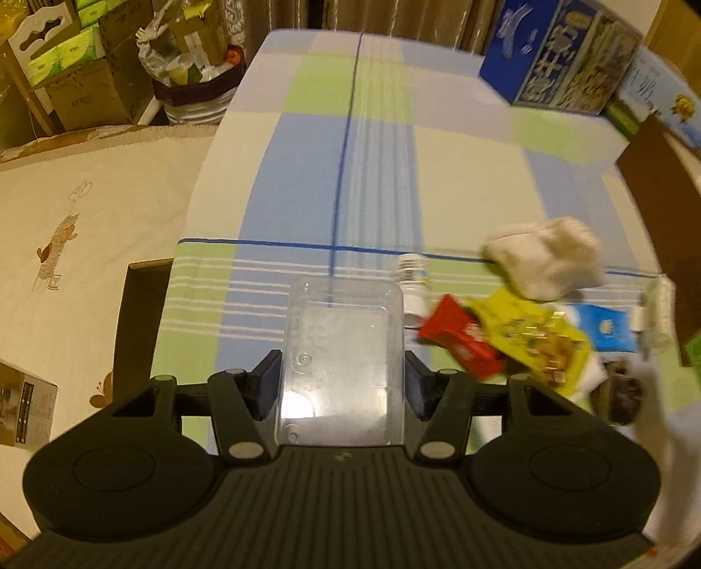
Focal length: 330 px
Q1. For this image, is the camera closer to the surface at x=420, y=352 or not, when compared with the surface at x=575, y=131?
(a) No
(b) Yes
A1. (b)

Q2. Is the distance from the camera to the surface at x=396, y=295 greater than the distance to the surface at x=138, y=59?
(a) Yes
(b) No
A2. (b)

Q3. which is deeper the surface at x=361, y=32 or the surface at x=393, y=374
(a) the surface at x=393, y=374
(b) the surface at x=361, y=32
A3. (b)

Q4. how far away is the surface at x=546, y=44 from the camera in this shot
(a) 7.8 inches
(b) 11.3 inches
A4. (b)

